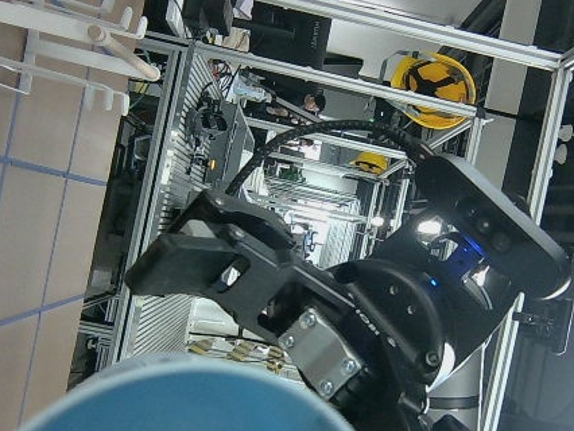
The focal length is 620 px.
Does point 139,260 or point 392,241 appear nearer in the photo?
point 139,260

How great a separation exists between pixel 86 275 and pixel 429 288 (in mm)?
1160

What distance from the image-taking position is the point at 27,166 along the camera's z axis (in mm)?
963

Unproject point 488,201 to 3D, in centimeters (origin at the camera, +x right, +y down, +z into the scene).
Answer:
(9.2, -0.7, 27.8)

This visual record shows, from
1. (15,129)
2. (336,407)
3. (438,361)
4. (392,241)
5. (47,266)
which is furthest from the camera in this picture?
(47,266)

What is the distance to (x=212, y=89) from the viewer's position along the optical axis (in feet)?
7.046

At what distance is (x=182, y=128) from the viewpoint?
1923 millimetres

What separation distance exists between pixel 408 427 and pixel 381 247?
0.125 m

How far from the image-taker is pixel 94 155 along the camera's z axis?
4.092ft

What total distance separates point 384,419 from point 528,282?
0.095 metres

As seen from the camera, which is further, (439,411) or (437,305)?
(439,411)

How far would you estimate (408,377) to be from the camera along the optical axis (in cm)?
24.5

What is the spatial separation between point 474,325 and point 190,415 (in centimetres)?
17.1

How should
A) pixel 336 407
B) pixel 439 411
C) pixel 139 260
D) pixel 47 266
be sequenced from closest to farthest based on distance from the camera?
pixel 139 260
pixel 336 407
pixel 439 411
pixel 47 266

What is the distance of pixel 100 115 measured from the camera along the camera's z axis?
122.9cm

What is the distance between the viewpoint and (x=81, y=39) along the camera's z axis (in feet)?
2.192

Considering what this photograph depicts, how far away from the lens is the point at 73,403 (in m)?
0.149

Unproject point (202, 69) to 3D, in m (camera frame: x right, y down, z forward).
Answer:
(-0.254, -0.445, 1.966)

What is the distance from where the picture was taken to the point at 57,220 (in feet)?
3.683

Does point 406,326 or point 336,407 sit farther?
point 406,326

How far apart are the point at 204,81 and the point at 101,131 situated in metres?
0.825

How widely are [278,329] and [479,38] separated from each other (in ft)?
4.032

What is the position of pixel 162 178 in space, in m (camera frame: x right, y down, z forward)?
(-0.350, -0.103, 1.816)
